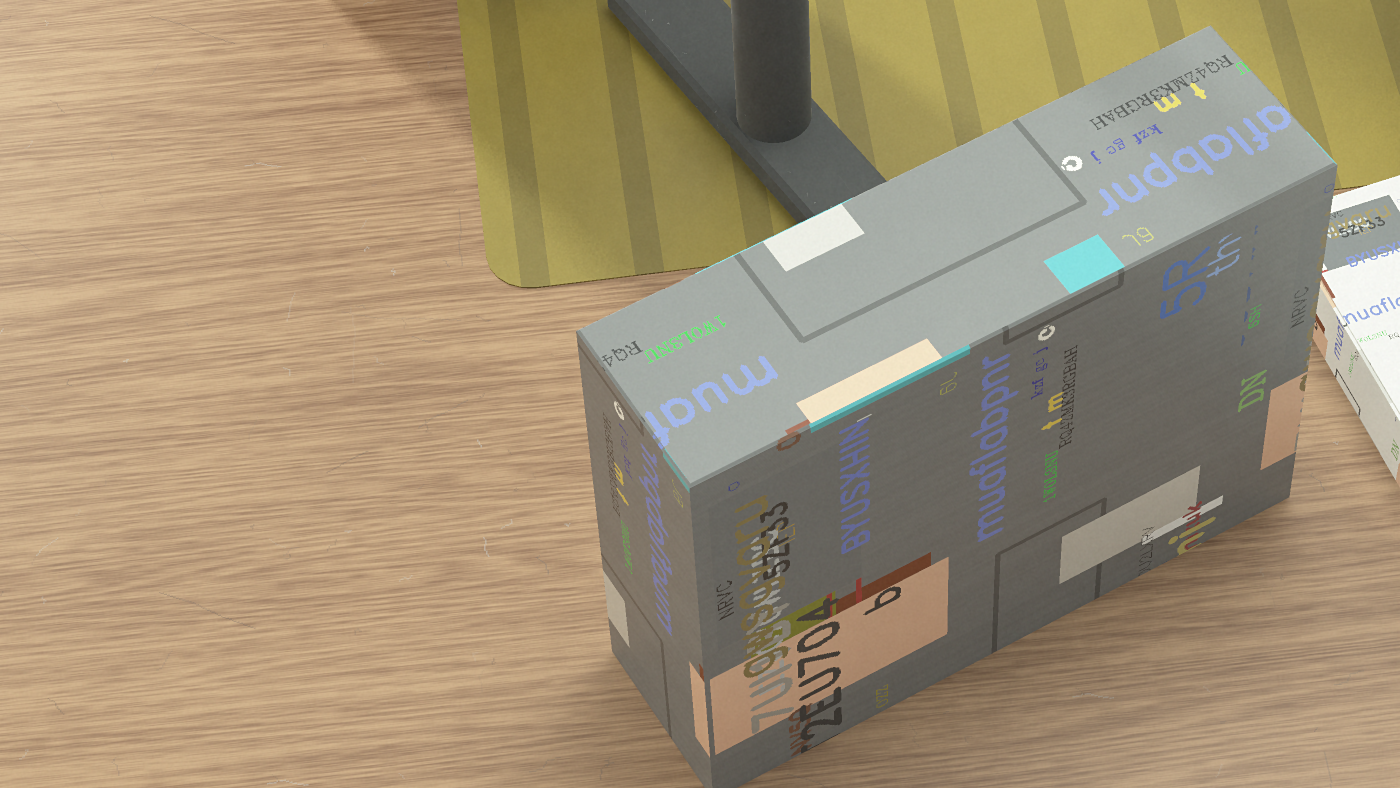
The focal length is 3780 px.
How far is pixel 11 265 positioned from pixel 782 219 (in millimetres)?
252

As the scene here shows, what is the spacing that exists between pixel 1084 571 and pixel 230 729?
0.847 ft

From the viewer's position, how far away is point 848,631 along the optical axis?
107.2cm

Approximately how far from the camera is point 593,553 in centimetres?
115.6

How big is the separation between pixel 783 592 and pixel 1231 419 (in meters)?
0.154

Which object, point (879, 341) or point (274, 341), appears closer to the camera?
point (879, 341)

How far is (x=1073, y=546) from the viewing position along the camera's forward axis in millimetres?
1106

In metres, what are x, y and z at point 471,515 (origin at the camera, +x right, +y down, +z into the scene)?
(-0.071, 0.038, 1.167)

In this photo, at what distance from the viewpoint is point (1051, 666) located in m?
1.125

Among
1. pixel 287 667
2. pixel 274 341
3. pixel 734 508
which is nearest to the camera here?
pixel 734 508

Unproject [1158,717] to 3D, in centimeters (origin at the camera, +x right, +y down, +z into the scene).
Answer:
(13.5, 9.5, 111.3)

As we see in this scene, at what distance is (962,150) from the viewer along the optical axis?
1.038 meters

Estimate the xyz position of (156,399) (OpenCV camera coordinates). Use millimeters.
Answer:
(-172, 2, 1198)

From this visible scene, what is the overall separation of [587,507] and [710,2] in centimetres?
20.1

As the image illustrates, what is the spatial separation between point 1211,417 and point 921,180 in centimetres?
12.6

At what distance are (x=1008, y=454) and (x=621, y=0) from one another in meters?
0.295

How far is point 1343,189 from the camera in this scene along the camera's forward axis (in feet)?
4.032

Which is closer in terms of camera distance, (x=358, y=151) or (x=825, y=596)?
(x=825, y=596)

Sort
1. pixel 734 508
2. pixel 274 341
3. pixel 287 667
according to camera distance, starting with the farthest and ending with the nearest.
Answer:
pixel 274 341, pixel 287 667, pixel 734 508

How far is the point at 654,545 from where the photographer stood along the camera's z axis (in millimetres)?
1033

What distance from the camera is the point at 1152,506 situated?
111.4cm

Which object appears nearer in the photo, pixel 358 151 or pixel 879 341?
pixel 879 341

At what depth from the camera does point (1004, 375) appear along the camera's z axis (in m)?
1.017
